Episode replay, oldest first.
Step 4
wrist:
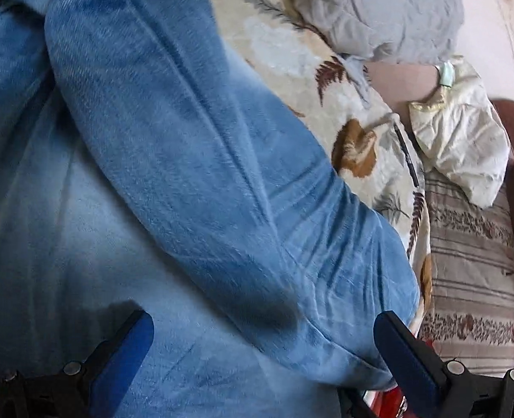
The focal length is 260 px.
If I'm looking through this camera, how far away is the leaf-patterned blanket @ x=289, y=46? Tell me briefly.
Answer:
Approximately 260 mm.
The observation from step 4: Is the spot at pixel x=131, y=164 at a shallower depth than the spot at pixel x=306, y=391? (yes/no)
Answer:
Yes.
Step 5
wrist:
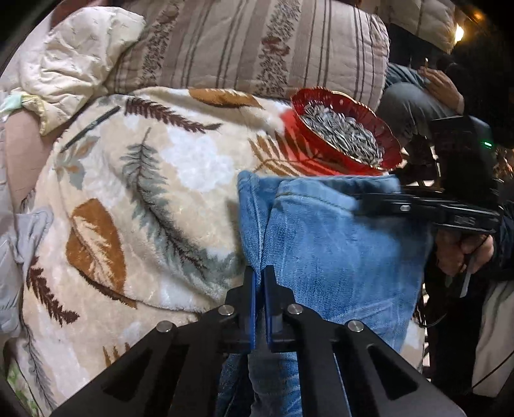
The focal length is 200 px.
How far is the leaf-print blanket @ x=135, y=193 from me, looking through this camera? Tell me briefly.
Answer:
Depth: 209 mm.
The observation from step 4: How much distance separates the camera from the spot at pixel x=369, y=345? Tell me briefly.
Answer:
The spot at pixel x=369, y=345 sits about 150 mm away.
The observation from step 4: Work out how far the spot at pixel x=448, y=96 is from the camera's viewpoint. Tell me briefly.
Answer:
468 mm.
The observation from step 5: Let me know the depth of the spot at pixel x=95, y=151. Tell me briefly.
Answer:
235 mm or so.
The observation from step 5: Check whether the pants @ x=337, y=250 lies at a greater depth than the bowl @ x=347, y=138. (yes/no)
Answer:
No.
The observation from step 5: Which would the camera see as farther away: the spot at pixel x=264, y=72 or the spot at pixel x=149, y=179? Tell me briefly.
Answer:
The spot at pixel x=264, y=72 sits farther back.
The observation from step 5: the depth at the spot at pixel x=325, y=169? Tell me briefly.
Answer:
256 mm from the camera.
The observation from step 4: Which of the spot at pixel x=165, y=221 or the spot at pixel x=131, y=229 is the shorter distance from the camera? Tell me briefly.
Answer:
The spot at pixel x=165, y=221.
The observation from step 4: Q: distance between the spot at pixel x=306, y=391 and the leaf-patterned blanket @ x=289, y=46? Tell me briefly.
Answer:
They're about 332 mm apart.
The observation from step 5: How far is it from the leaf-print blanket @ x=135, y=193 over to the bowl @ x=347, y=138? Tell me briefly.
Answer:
Straight line: 331 mm.
